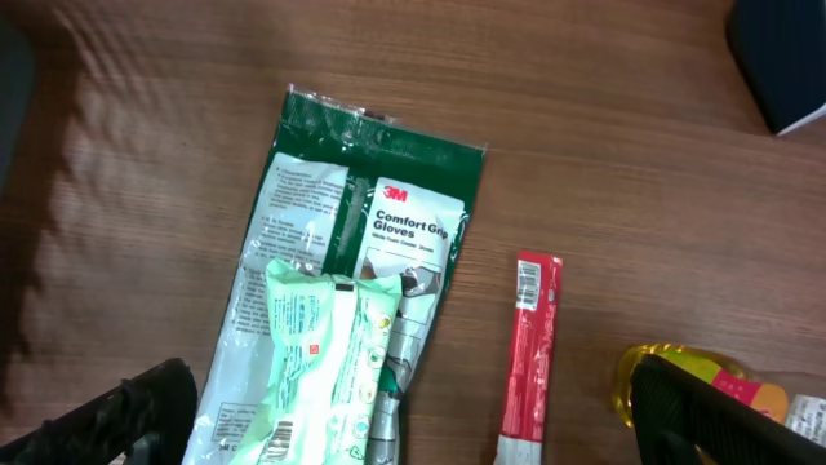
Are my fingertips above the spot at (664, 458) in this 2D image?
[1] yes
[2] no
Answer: [1]
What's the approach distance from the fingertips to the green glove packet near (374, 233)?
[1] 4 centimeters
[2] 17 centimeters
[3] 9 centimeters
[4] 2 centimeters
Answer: [2]
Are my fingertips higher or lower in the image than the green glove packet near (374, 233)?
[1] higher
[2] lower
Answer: [2]
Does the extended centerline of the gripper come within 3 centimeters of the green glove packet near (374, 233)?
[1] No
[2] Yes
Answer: [1]
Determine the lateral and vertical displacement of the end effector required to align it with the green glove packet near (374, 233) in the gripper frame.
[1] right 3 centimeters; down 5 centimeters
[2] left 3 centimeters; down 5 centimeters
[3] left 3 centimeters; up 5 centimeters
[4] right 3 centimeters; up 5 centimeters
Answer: [2]
